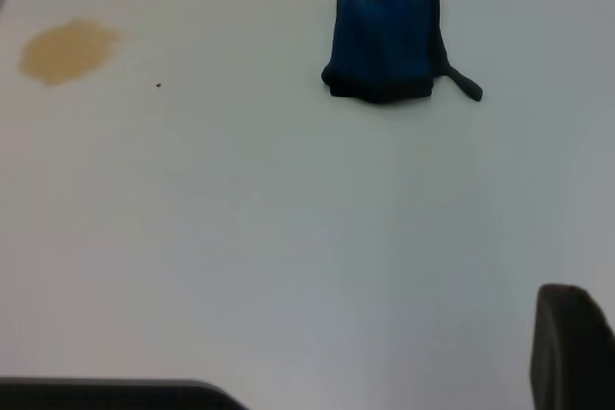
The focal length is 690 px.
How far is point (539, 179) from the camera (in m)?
0.54
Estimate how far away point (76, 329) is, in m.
0.48
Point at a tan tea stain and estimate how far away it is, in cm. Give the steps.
Position in the image: (63, 53)
Edge pixels: (21, 68), (116, 34)
Span in the image = √((116 - 21)² + (68 - 34)²) = 101 px
Actual span ≈ 8.5 cm
Distance = focal length · actual span / span in the image = 690 · 8.5 / 101 = 58.1 cm
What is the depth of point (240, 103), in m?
0.58
